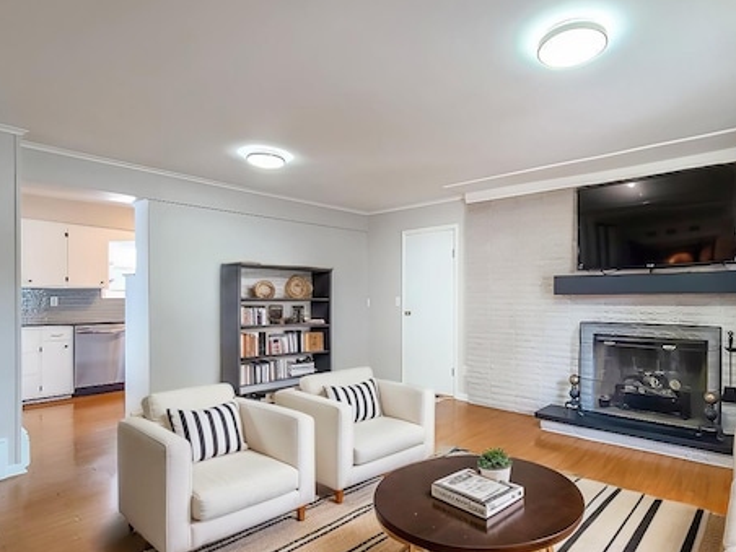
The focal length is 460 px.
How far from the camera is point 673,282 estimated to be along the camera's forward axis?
3.69 metres

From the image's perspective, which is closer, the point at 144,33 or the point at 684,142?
the point at 144,33

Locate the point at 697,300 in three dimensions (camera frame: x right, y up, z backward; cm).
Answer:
(289, -21, -372)

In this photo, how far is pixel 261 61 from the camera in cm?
255

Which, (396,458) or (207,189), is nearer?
(396,458)

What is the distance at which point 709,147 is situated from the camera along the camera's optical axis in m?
3.52

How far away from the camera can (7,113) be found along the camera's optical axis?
3444 mm

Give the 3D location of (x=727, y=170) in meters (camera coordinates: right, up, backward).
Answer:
(2.97, 0.87, -3.55)

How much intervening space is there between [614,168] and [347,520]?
3751 mm

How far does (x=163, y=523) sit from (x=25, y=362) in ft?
15.6

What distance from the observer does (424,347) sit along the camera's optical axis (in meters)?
5.96

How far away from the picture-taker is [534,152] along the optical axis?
3.83m

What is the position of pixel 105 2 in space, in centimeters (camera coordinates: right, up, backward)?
(-107, 112, -215)

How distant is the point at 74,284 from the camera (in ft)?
20.6

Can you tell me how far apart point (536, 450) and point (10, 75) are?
14.1ft

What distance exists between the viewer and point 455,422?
4.56 m

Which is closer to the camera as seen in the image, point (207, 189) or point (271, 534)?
point (271, 534)

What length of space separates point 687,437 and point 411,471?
267cm

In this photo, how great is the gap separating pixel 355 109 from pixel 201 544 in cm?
260

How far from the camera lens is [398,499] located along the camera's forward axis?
194 centimetres

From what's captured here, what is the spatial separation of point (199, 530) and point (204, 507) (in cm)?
13

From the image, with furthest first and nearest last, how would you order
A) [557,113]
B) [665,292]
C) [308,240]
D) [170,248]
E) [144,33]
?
1. [308,240]
2. [170,248]
3. [665,292]
4. [557,113]
5. [144,33]

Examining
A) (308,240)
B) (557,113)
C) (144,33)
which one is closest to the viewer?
(144,33)
